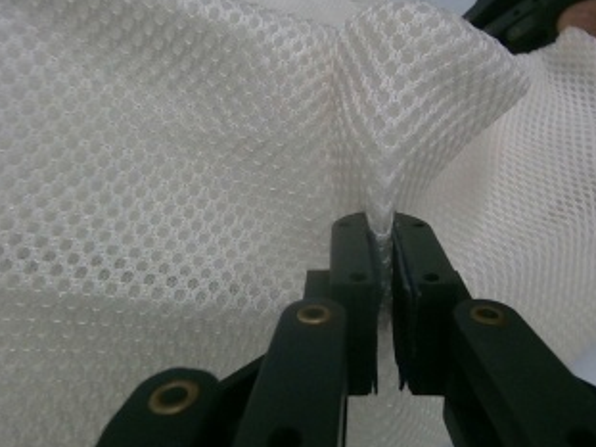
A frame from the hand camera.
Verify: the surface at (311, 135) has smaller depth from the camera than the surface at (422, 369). Nope
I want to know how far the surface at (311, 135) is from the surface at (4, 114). 0.081 metres
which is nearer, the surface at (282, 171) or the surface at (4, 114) The surface at (4, 114)
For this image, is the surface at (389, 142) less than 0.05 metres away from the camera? Nope
